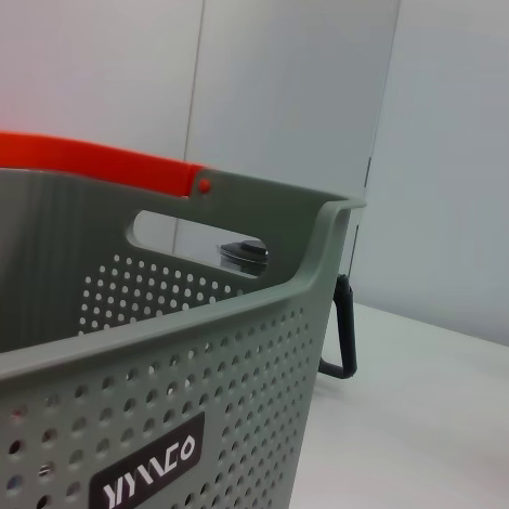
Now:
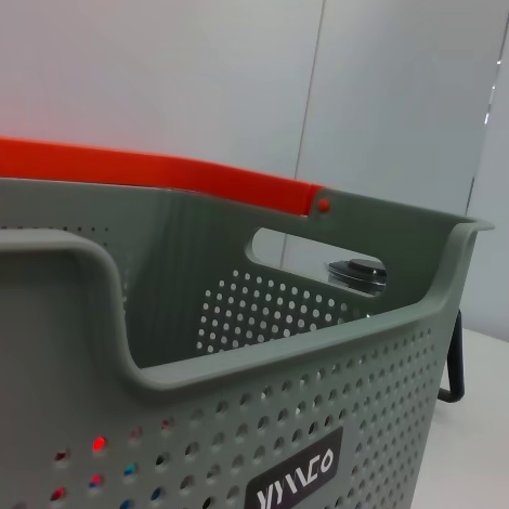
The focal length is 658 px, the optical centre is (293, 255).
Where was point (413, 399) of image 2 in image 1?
[287, 379]
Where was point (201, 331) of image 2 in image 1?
[83, 320]
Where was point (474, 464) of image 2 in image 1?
[364, 437]
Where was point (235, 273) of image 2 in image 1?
[116, 258]
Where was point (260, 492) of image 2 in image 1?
[107, 486]
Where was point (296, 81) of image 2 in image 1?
[180, 58]
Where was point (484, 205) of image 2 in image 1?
[380, 184]
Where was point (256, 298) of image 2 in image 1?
[138, 283]
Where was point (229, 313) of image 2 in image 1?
[111, 300]
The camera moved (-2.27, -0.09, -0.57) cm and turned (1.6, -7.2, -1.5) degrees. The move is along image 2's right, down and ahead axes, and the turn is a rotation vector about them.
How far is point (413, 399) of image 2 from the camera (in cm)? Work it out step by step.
In image 1: (287, 379)
Lens distortion: small
With the camera's turn undone = (287, 379) rotated by (-1.6, 7.2, 1.5) degrees = (367, 400)
Shift in x = 367 - 413 = -46 px
Pixels from centre = 367 - 293 = 74 px
Depth = (focal length * move right - pixels from centre * move ahead) / shift = (658 * (-2.27) - 74 * (-0.57)) / (-46) = (-1493.66 - (-42.18)) / (-46) = -1451.48 / (-46) = 31.6 cm
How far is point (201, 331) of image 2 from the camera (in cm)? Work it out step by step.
In image 1: (83, 320)
Lens distortion: small
With the camera's turn undone = (83, 320) rotated by (-1.6, 7.2, 1.5) degrees = (169, 332)
Shift in x = 169 - 201 = -32 px
Pixels from centre = 169 - 293 = -124 px
Depth = (focal length * move right - pixels from centre * move ahead) / shift = (658 * (-2.27) - (-124) * (-0.57)) / (-32) = (-1493.66 - 70.68) / (-32) = -1564.34 / (-32) = 48.9 cm
